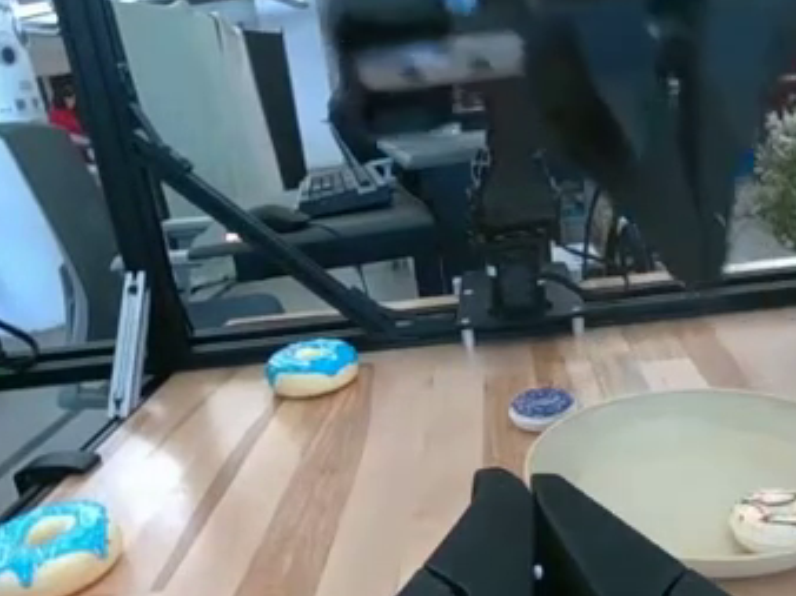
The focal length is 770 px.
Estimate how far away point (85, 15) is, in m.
0.675
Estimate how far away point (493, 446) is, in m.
0.543
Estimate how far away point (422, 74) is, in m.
0.218
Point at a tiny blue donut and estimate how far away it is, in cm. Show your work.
Pixel: (314, 366)
Edges: (267, 368), (356, 368)
Apparent size = 356 - 267 = 89 px
Physical size ~ 8.0 cm
Distance = focal length * physical size / apparent size = 770 * 8.0 / 89 = 69.2 cm
